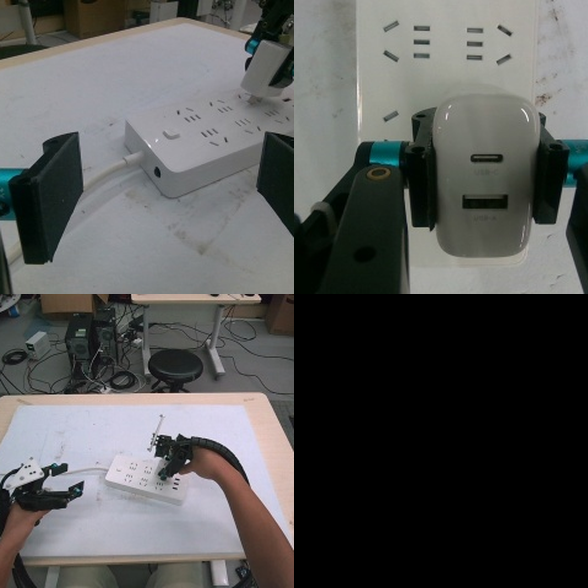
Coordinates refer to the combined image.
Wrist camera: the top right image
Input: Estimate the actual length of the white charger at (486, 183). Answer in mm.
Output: ~59 millimetres.
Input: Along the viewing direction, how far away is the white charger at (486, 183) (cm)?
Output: ~9.1 centimetres.
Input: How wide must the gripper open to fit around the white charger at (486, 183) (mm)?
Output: ~33 millimetres.
